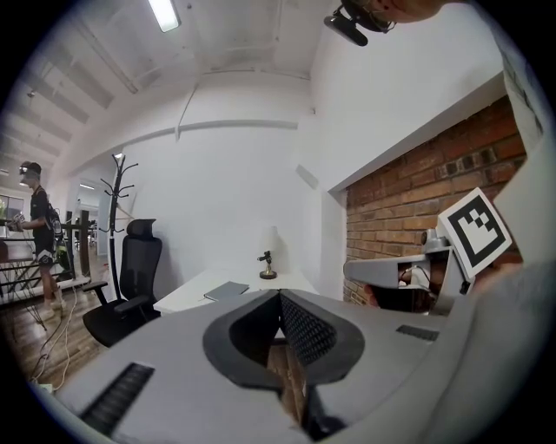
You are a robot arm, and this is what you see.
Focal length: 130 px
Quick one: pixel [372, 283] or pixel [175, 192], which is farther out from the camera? Pixel [175, 192] is further away.
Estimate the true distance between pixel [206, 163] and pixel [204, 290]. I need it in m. Somewhere around 1.076m.
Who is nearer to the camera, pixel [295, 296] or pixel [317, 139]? Pixel [295, 296] is nearer.
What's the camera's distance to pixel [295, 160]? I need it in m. 1.106m, roughly.
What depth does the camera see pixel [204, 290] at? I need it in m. That's 0.634m.
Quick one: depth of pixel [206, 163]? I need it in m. Its depth is about 1.085m.
